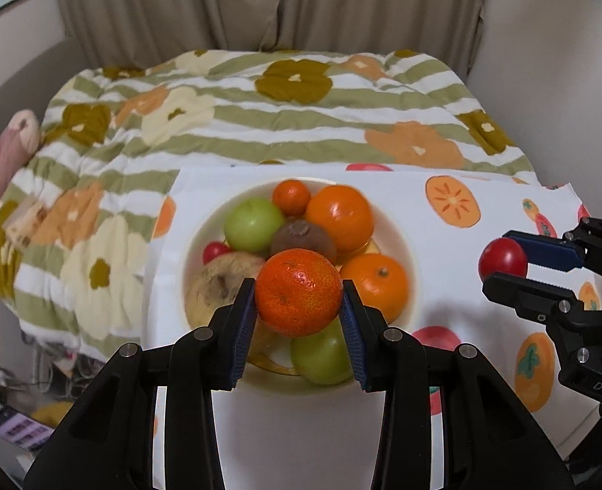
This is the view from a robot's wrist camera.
- range to the pale brownish fruit at (221, 286): 16 centimeters
- the kiwi at (304, 236) depth (from camera): 18 centimeters
- the white cloth at (446, 224) to the pale brownish fruit at (221, 286) dist: 25 centimeters
- direct distance the striped floral quilt at (300, 123)–the mandarin at (299, 291): 63 centimeters
- proximity winner the spot at pixel (315, 302) vs the white cloth at (446, 224): the spot at pixel (315, 302)
- distance camera to the mandarin at (299, 291): 10 centimeters
- the striped floral quilt at (300, 123) z distance from camera: 64 centimeters
- the bowl at (415, 257) camera distance: 21 centimeters
